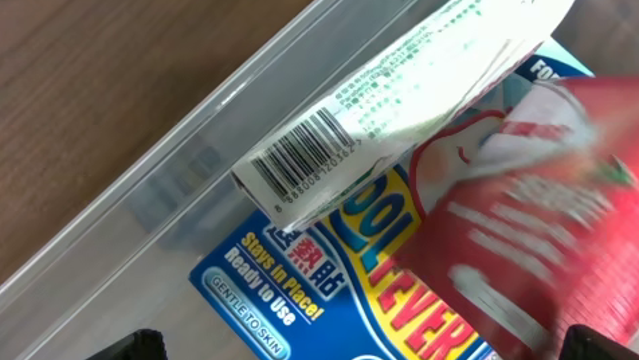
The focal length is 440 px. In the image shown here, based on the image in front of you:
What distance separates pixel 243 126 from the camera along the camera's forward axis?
215mm

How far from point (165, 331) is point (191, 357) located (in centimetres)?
1.7

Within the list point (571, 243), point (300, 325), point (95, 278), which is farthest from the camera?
point (95, 278)

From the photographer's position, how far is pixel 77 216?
0.707 ft

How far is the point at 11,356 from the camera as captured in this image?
0.683 feet

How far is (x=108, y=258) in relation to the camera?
211 millimetres

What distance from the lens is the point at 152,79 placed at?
0.22 metres

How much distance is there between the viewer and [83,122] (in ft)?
0.73

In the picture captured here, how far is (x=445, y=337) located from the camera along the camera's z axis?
160 mm

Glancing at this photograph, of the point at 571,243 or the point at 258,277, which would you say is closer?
the point at 571,243

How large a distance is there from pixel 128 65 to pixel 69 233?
8.7 cm

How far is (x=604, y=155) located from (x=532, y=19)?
0.151ft

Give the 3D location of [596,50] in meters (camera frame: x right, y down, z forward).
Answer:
(0.136, -0.064, 0.205)

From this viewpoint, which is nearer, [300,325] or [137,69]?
[300,325]

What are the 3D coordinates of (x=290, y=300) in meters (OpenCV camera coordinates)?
(-0.011, 0.046, 0.166)

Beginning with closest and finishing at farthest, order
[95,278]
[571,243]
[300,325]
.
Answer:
[571,243]
[300,325]
[95,278]

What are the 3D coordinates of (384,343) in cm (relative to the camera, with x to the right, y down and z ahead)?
(2.5, 6.2, 16.1)

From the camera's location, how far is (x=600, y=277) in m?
0.10

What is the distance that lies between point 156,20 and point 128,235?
108 millimetres

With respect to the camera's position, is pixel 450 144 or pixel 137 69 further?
pixel 137 69

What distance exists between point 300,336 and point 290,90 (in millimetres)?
115

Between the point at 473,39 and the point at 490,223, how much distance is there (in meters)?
0.05

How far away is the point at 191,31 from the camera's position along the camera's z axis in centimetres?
22.5
